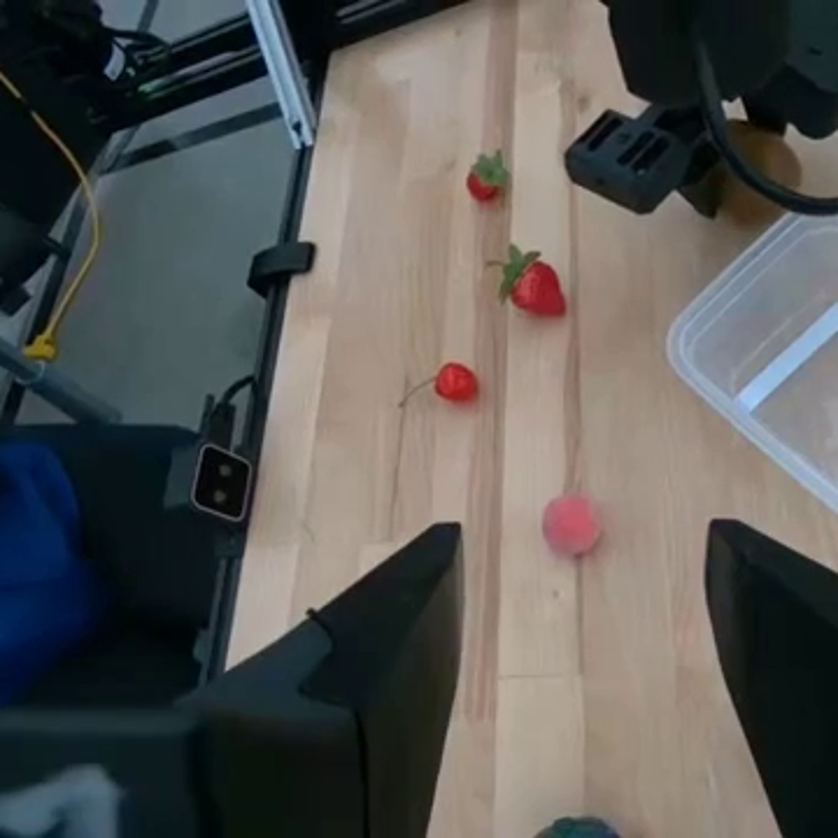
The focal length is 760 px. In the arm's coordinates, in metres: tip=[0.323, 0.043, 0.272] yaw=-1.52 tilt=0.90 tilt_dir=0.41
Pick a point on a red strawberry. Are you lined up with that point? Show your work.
Red strawberry: pixel (531, 280)
Spot straight below the gripper: (784, 722)
Error right in the picture ≈ -0.104 m
Error up in the picture ≈ 0.250 m
Picture right, in the arm's axes = (cos(yaw), sin(yaw)) = (cos(-1.52), sin(-1.52)) = (0.051, -0.999)
Picture up, in the arm's axes = (-sin(yaw), cos(yaw)) = (0.999, 0.051)
Move = error right × picture right + error up × picture up = -0.104 × (0.051, -0.999) + 0.250 × (0.999, 0.051) = (0.244, 0.117) m
Goal = tip + move = (0.323, 0.043) + (0.244, 0.117) = (0.567, 0.160) m
Distance to move = √(0.244² + 0.117²) = 0.271 m
Lined up (within 0.02 m)? 0.271 ≥ 0.02, so no
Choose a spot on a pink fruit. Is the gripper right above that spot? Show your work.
Pink fruit: pixel (571, 520)
Spot straight below the gripper: (784, 722)
Error right in the picture ≈ -0.089 m
Error up in the picture ≈ 0.100 m
Picture right, in the arm's axes = (cos(yaw), sin(yaw)) = (cos(-1.52), sin(-1.52)) = (0.051, -0.999)
Picture up, in the arm's axes = (-sin(yaw), cos(yaw)) = (0.999, 0.051)
Move = error right × picture right + error up × picture up = -0.089 × (0.051, -0.999) + 0.100 × (0.999, 0.051) = (0.095, 0.094) m
Goal = tip + move = (0.323, 0.043) + (0.095, 0.094) = (0.418, 0.137) m
Distance to move = √(0.095² + 0.094²) = 0.134 m
Lined up (within 0.02 m)? 0.134 ≥ 0.02, so no
